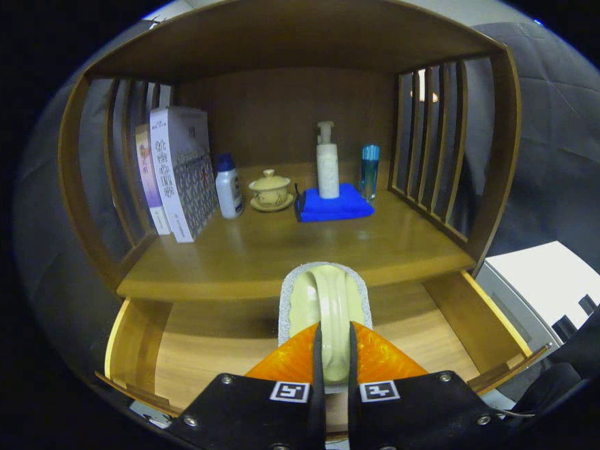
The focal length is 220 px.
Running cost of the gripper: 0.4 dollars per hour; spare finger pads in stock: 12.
**Question:** Depth-wise, the spot at pixel <279, 71> or the pale green brush at <327, 304>: which comes first?
**Answer:** the pale green brush at <327, 304>

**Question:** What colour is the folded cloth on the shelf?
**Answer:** The folded cloth is bright blue.

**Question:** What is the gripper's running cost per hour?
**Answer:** The gripper's running cost is 0.4 dollars per hour.

**Question:** Calculate the distance from the pale green brush at <327, 304> to the spot at pixel <266, 239>.
**Answer:** about 213 mm

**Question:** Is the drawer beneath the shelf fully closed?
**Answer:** No, the drawer is open.

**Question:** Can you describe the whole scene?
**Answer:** A wooden shelf unit with slatted sides holds books, bottles, a small lidded cup on a saucer and a folded cloth. Below the shelf is an open drawer, and a gripper with orange fingers is at a pale green handled object with a grey edge.

